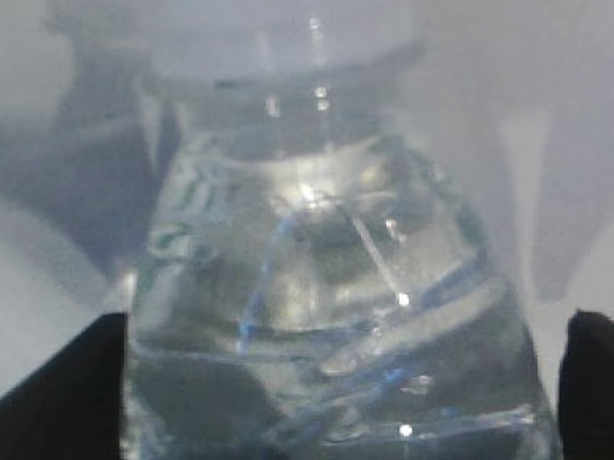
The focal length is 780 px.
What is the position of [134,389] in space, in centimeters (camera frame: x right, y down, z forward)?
(-2.1, 1.9, 9.8)

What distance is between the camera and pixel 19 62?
12.0 cm

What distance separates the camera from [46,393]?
0.314 ft

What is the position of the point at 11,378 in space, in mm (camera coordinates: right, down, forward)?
(-52, 26, 143)

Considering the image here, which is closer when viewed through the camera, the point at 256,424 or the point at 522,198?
the point at 256,424

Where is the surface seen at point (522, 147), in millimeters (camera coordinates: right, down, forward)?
(35, -13, 126)

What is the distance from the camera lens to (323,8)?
4.60 inches

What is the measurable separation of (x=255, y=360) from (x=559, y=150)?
0.063 meters

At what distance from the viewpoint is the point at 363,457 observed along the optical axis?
9.1 cm

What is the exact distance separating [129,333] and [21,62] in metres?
0.046

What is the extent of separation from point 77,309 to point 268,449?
0.060 metres

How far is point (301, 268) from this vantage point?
4.12 inches

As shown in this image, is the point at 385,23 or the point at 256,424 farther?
the point at 385,23

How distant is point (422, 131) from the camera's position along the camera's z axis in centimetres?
12.5

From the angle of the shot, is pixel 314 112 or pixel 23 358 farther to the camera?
pixel 23 358

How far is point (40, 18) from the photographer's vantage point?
118 millimetres

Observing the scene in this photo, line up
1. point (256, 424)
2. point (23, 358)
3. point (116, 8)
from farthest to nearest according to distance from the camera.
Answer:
point (23, 358)
point (116, 8)
point (256, 424)

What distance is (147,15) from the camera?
117mm

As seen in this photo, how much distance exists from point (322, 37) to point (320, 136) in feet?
0.051

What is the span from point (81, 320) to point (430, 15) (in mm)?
78

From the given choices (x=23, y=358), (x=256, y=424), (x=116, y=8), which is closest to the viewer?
(x=256, y=424)

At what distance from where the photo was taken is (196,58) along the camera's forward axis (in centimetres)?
12.0

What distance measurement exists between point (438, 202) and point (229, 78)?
3.9cm
